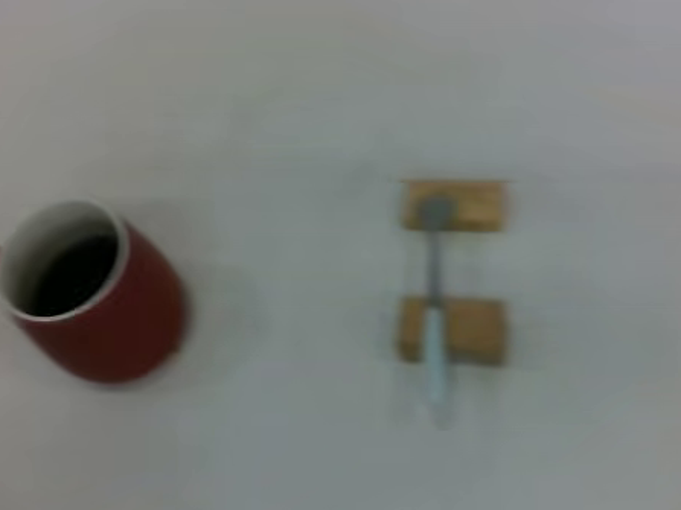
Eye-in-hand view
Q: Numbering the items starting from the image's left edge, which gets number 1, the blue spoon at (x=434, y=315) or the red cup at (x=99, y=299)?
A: the red cup
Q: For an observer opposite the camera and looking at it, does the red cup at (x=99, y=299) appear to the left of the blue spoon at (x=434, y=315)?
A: no
